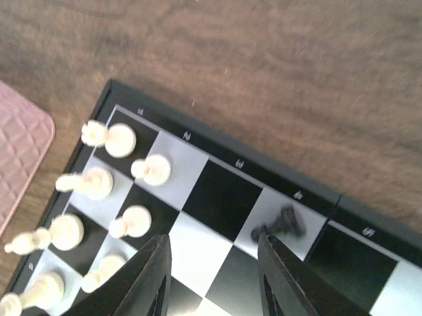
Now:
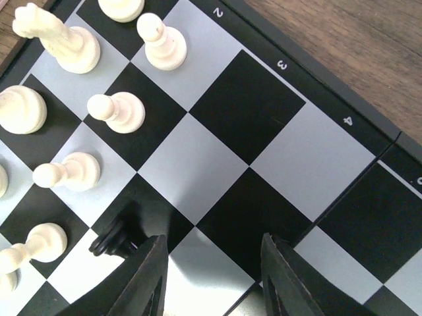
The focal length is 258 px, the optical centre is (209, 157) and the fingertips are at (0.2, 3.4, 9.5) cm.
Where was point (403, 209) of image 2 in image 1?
[359, 257]
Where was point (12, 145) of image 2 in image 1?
[64, 256]
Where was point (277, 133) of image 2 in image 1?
[247, 214]
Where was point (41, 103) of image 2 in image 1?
[79, 223]
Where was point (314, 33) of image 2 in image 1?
[263, 127]
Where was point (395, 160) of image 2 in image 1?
[343, 218]
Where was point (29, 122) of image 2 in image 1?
[73, 240]
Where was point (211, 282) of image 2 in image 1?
out of view
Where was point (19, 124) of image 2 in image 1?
[67, 243]
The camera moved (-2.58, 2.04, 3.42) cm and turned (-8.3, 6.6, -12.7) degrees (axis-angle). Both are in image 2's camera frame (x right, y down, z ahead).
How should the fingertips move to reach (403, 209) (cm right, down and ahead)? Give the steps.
Same point in image 1: (359, 257)
Lens distortion: small
Corrected for the turn = (359, 257) rotated by (8.3, -6.6, 12.7) degrees = (297, 236)
Disparity in x = 297 - 403 = -106 px
Pixels from centre = 297 - 209 = 88 px
Depth = (focal length × move right - pixels from centre × move ahead) / disparity = (258 × (-2.58) - 88 × 3.42) / (-106) = (-665.64 - 300.96) / (-106) = -966.6 / (-106) = 9.1 cm
Right of the camera = (x - centre x) × depth / focal length = (403 - 209) × 9.1 / 258 = 6.8 cm
Down from the camera = (y - centre y) × depth / focal length = (209 - 157) × 9.1 / 258 = 1.8 cm
From the fingertips = (right, down, depth) - fingertips = (6.8, 1.8, 9.1) - (0.2, 3.4, 9.5) = (6.6, -1.6, -0.4) cm
Between the fingers? no
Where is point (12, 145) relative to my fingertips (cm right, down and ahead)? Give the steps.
Same point in image 1: (64, 256)
Lens distortion: small
Corrected for the turn = (64, 256) rotated by (8.3, -6.6, 12.7) degrees = (13, 183)
Disparity in y = 183 - 145 = 38 px
Pixels from centre = 183 - 157 = 26 px
Depth = (focal length × move down - pixels from centre × move ahead) / disparity = (258 × 2.04 - 26 × 3.42) / 38 = (526.32 - 88.92) / 38 = 437.4 / 38 = 11.5 cm
Right of the camera = (x - centre x) × depth / focal length = (12 - 209) × 11.5 / 258 = -8.8 cm
Down from the camera = (y - centre y) × depth / focal length = (145 - 157) × 11.5 / 258 = -0.5 cm
From the fingertips = (right, down, depth) - fingertips = (-8.8, -0.5, 11.5) - (0.2, 3.4, 9.5) = (-9.0, -3.9, 2.0) cm
Between the fingers? no
